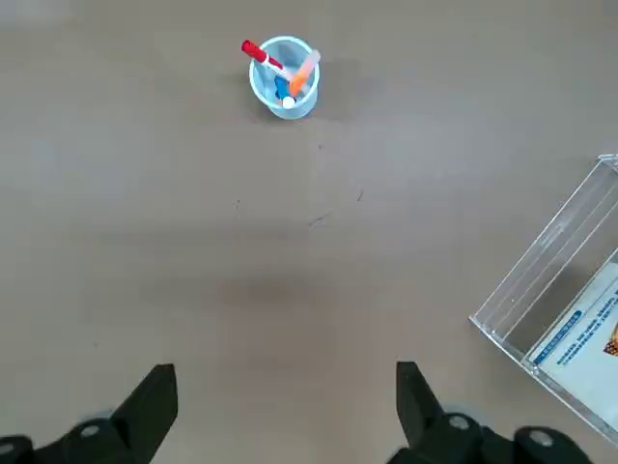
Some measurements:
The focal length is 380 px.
Query: Distance between the point at (116, 59) and the point at (309, 84) please
Measure in centimeters.
Result: 32 centimetres
Query: i need the depth for the point at (352, 374)
Measure in centimeters.
Result: 63 centimetres
Query: How far is the point at (206, 293) from me, looking through this camera in centimeters?
Result: 63 centimetres
Query: Estimate how far from the lens the point at (77, 25) is. Measure in centimeters.
Result: 59 centimetres
Query: how far is it the point at (77, 25) to the point at (70, 346)
Measure in centimeters.
Result: 54 centimetres
